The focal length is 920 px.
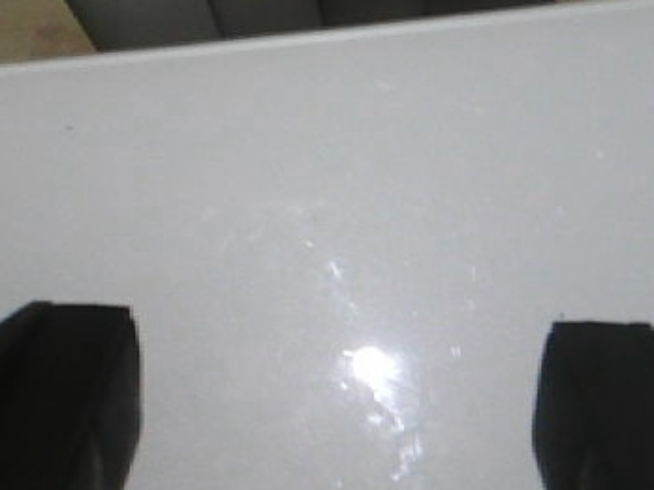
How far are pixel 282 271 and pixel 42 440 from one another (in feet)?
1.679

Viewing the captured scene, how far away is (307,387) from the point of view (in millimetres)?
560

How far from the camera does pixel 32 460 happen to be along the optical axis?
0.089m

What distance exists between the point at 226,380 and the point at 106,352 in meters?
0.471

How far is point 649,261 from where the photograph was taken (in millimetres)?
568

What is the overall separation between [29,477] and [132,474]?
48.2cm

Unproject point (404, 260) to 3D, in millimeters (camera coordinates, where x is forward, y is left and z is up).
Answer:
(595, -50, -10)

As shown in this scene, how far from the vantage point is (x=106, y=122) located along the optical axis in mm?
690

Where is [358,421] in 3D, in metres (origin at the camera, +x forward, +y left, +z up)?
(0.544, -0.018, -0.101)

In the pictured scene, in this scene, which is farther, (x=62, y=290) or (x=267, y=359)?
(x=62, y=290)

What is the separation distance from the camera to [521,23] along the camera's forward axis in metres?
0.678

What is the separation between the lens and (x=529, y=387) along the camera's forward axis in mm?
539

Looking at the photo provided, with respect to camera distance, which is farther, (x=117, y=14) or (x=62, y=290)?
(x=117, y=14)

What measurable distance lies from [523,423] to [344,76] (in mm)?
289

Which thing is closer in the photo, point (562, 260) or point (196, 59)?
point (562, 260)

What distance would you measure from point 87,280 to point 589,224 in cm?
33.1

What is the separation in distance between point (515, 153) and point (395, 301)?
0.137 meters

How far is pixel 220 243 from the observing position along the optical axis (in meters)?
0.623

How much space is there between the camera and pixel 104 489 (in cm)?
10.2

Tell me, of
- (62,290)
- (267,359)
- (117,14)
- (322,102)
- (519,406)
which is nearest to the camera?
(519,406)

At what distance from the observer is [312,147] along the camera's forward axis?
65.2cm

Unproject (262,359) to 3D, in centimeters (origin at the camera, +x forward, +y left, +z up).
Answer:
(57.4, 4.0, -7.0)

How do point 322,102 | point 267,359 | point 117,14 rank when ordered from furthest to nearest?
point 117,14
point 322,102
point 267,359
